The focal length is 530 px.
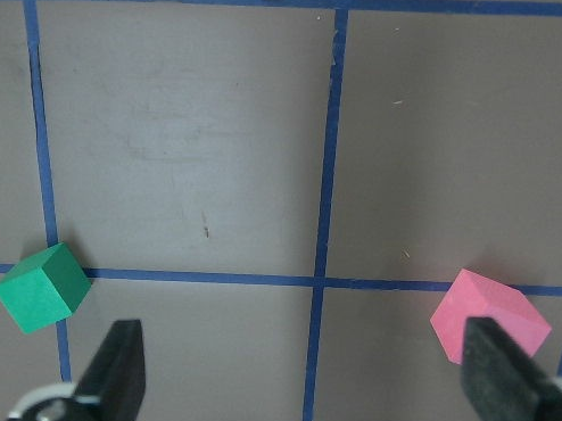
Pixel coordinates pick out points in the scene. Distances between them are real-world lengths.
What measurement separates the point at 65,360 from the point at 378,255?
318 millimetres

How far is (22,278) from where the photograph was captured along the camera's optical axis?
0.427m

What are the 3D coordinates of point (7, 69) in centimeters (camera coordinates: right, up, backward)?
(-21.9, 11.3, -41.8)

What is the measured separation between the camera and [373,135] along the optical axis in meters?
0.439

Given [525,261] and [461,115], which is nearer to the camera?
[461,115]

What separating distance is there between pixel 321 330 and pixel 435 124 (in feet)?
0.704

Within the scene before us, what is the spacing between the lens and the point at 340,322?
50.3 cm

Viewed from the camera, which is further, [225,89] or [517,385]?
[225,89]

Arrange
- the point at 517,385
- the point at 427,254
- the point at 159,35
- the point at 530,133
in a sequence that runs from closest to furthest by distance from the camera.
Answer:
1. the point at 517,385
2. the point at 159,35
3. the point at 530,133
4. the point at 427,254

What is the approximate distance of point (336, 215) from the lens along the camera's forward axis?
1.523ft

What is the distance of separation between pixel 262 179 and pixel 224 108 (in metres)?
0.067

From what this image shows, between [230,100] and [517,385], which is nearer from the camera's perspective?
[517,385]

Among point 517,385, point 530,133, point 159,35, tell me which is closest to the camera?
point 517,385

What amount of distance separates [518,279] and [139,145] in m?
0.355

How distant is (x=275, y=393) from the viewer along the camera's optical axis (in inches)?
20.93

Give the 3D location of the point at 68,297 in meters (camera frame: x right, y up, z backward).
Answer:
(-0.178, -0.073, -0.442)

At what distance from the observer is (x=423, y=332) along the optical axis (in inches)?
19.96

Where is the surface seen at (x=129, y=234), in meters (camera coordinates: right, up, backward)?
(-0.135, -0.022, -0.470)

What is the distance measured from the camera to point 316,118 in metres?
0.434

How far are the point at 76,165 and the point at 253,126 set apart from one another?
0.505 feet

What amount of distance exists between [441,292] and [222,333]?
0.207 metres

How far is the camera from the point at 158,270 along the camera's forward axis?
1.583 feet

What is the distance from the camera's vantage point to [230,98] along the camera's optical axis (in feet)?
1.402
